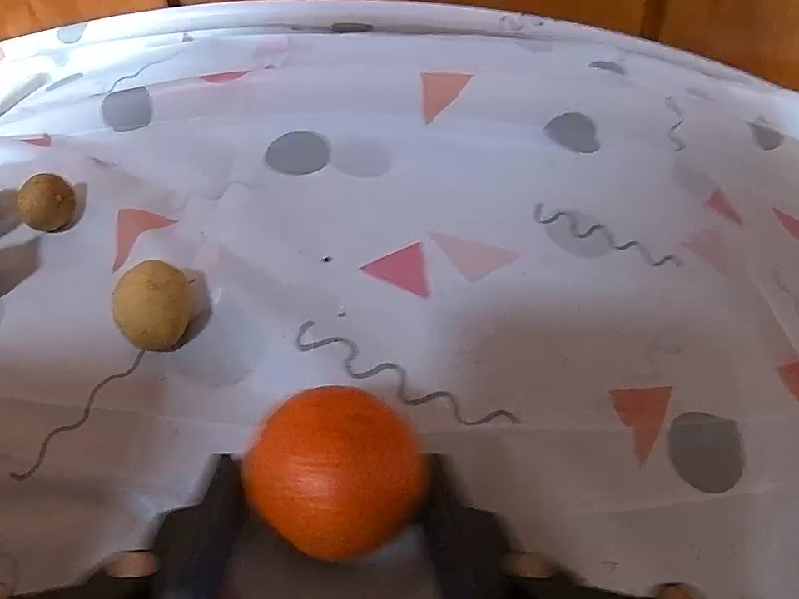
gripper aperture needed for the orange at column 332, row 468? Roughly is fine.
about 4 centimeters
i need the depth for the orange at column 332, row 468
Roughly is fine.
about 10 centimeters
